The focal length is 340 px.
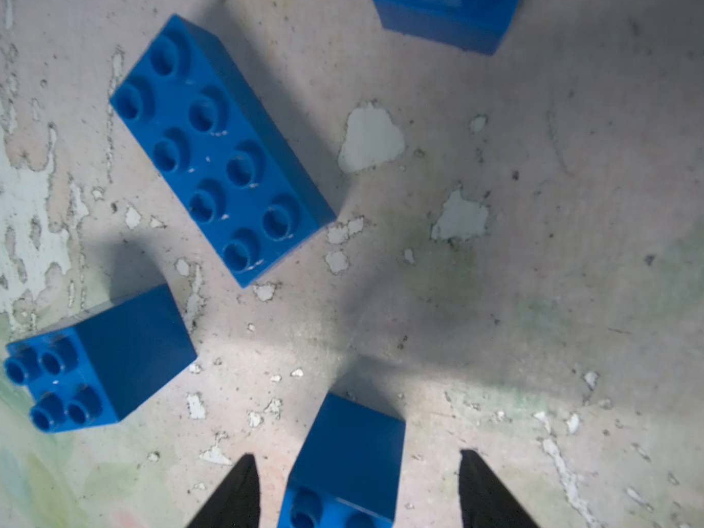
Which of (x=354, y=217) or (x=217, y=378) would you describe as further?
(x=217, y=378)

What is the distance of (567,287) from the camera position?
103 millimetres

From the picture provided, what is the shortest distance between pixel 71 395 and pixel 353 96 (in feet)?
0.409

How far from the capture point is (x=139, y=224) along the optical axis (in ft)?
0.436

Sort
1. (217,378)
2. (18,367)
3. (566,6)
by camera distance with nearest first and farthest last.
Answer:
(566,6)
(18,367)
(217,378)

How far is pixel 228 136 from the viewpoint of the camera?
0.095 meters

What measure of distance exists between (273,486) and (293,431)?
0.102ft

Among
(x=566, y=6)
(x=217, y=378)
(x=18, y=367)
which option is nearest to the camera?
(x=566, y=6)

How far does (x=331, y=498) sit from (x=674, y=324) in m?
0.108

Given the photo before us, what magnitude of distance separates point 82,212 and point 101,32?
6.2cm

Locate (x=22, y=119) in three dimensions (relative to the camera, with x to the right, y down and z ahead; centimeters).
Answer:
(-12.7, -5.2, 13.3)

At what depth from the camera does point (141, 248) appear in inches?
5.33

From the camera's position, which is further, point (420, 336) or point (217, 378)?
point (217, 378)

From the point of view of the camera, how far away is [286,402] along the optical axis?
138 mm

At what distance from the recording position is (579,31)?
3.46 inches

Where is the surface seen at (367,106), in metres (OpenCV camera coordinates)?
(0.005, -0.044, 0.103)

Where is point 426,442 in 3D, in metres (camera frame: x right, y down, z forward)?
(0.028, 0.062, 0.127)

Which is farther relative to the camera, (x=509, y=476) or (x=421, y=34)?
(x=509, y=476)

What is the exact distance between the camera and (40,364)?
102 millimetres

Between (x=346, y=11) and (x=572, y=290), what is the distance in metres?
0.100

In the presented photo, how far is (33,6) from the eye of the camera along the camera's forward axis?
0.121 m

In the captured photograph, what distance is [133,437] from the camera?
0.163 meters

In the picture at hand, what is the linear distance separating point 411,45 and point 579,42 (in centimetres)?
4.2
